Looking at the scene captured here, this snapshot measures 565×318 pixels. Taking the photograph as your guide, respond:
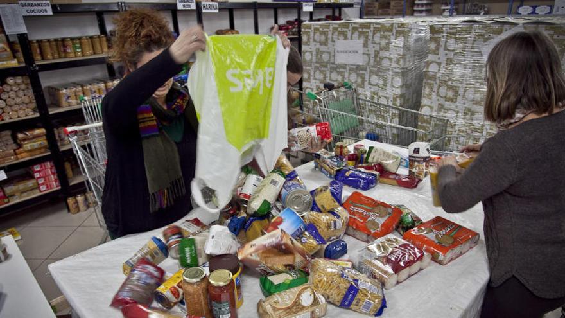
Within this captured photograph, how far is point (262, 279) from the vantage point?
43.8 inches

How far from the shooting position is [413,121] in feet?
11.8

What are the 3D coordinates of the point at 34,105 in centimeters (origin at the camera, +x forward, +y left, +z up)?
(354, 253, 54)

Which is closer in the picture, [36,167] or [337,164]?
[337,164]

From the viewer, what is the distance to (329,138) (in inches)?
70.3

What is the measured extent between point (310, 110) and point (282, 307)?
9.53ft

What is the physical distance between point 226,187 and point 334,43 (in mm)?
3019

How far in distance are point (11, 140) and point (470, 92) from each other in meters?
4.35

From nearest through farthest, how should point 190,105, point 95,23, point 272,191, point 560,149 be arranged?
point 560,149 < point 272,191 < point 190,105 < point 95,23

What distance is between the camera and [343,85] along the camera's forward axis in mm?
3383

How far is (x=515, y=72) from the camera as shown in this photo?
1.05 meters

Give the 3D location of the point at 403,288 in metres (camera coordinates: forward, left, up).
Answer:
(1.13, -0.40, -0.42)

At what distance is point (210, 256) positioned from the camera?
43.9 inches

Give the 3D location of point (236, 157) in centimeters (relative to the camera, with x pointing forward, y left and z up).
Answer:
(120, 16, 1)

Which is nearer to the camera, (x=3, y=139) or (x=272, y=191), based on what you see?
(x=272, y=191)

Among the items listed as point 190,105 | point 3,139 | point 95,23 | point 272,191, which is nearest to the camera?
point 272,191

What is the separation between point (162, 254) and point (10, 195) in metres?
3.27

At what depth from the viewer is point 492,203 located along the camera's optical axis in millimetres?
1170

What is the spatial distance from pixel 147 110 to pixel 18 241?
2842mm

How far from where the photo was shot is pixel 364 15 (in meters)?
7.66

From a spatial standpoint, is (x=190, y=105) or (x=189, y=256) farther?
(x=190, y=105)

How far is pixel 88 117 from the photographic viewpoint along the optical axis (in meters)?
3.12

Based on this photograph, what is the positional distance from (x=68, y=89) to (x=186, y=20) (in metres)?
2.08
